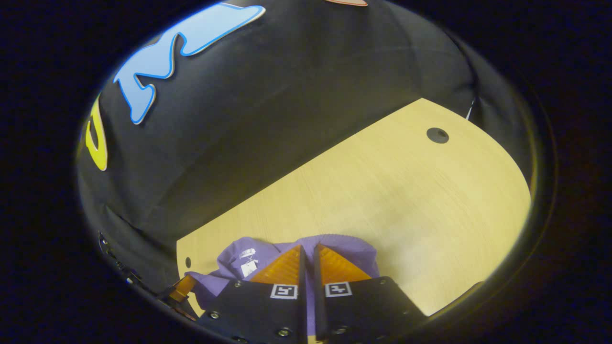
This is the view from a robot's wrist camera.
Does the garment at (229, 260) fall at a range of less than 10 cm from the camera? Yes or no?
No

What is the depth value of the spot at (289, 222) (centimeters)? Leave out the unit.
29.6

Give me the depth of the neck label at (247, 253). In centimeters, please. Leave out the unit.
26.0

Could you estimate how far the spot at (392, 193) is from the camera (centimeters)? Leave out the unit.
23.8

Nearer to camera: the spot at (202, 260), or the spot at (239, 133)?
spot at (239, 133)

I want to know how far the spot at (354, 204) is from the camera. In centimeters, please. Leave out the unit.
26.1

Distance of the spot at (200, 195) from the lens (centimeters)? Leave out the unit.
36.1

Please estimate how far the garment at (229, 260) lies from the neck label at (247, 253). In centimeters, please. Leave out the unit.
5.6

